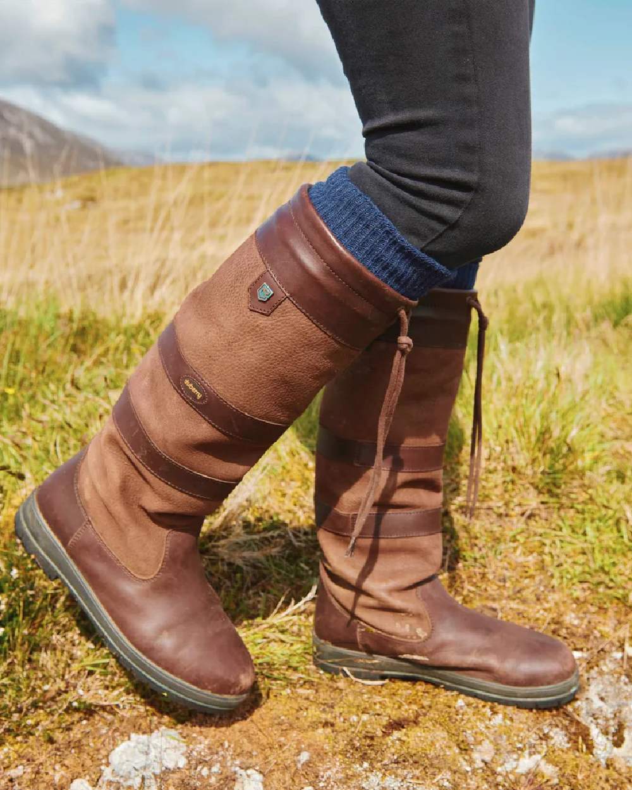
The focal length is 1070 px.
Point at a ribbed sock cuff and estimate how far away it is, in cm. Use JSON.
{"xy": [375, 237], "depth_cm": 93.2}
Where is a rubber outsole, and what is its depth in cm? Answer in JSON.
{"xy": [441, 679], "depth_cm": 111.6}
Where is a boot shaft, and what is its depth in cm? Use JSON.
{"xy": [401, 474], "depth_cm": 110.7}
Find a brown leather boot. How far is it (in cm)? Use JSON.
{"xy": [201, 451], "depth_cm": 99.6}
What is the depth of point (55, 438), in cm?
136.8
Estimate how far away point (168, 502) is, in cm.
102.3
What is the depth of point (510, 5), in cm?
88.7
